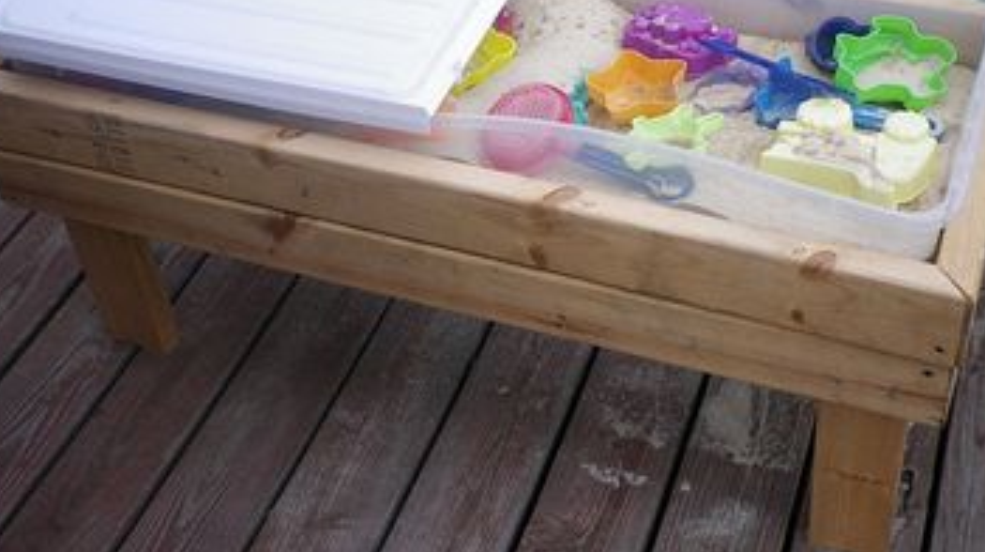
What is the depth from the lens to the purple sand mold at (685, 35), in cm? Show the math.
Edge pixels: (629, 18), (729, 60)
Actual size across the view ≈ 12.5 cm
Apparent size = √((729 − 629)² + (60 − 18)²) = 108 px
Focal length ≈ 1300 px
Distance from the camera = focal length × actual size ÷ apparent size = 1300 × 12.5 ÷ 108 = 150.5 cm
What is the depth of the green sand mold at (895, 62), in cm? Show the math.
Edge pixels: (834, 61), (957, 61)
Actual size across the view ≈ 13.6 cm
Apparent size = 957 − 834 = 123 px
Distance from the camera = focal length × actual size ÷ apparent size = 1300 × 13.6 ÷ 123 = 143.7 cm
